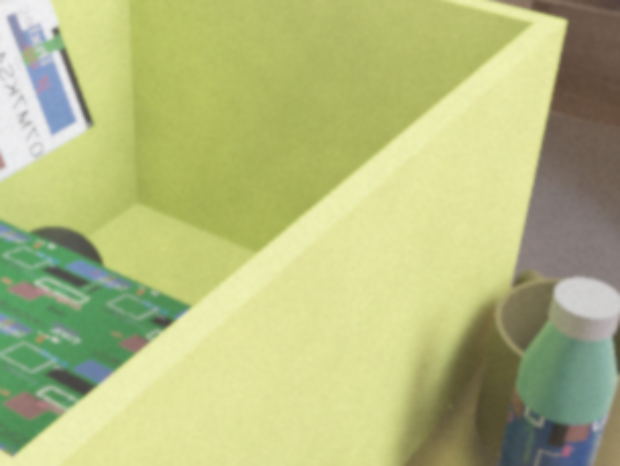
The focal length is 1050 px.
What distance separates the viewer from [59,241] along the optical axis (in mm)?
630

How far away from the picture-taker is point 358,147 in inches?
25.65

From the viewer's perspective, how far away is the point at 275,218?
2.355 ft

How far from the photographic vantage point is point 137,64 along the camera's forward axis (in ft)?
2.36

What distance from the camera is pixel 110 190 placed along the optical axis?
75.3 cm

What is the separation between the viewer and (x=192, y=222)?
765 mm

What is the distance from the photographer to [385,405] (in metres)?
0.52
